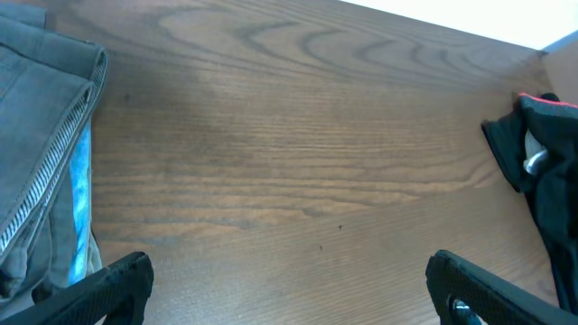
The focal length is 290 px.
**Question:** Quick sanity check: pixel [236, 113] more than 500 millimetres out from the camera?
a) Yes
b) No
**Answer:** b

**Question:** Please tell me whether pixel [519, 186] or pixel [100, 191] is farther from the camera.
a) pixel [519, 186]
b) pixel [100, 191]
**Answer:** a

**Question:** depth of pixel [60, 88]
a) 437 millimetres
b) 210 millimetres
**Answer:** b

